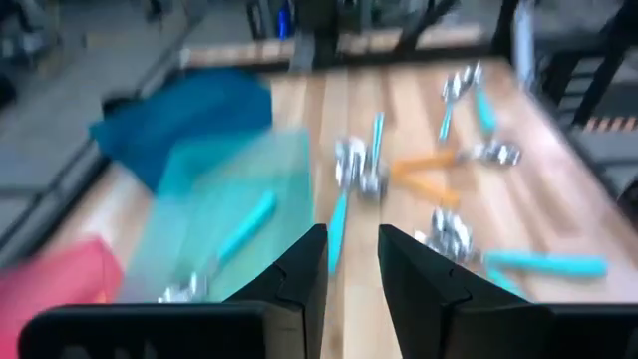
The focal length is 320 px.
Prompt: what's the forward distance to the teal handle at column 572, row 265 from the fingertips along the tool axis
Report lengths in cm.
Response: About 17.8 cm.

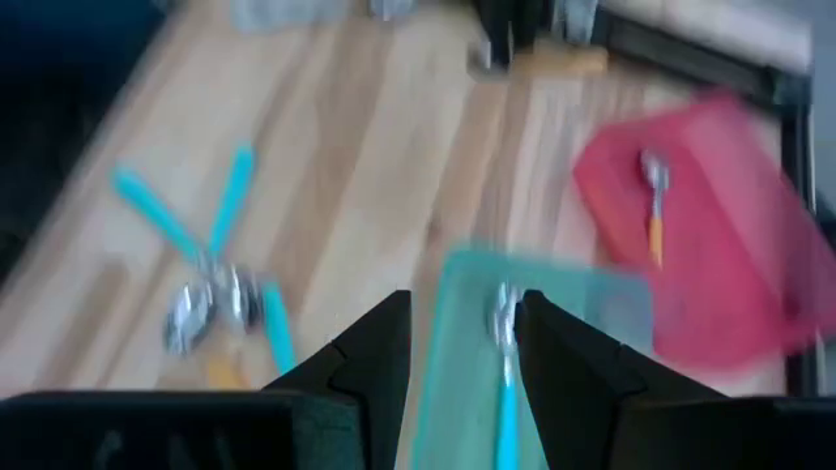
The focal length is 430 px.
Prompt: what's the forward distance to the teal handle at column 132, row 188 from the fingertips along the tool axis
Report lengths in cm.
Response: About 27.3 cm.

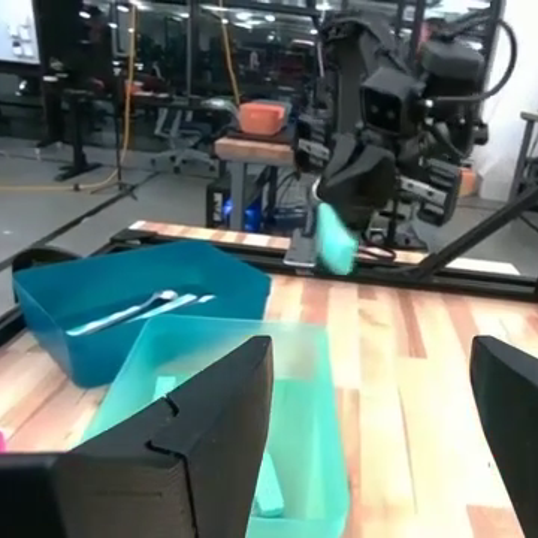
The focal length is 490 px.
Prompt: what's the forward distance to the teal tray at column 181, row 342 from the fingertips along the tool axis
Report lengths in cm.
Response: About 35.4 cm.

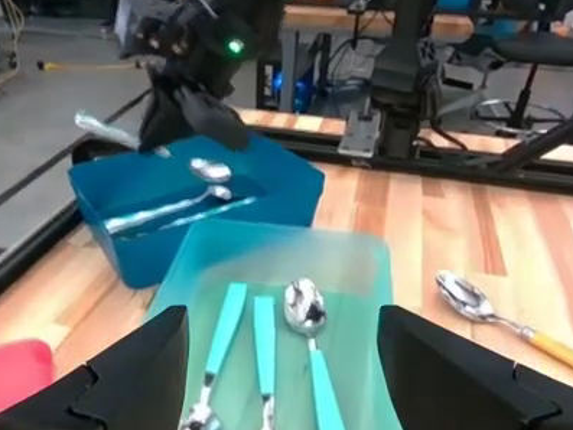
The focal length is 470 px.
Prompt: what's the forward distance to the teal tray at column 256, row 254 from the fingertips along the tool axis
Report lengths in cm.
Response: About 33.2 cm.

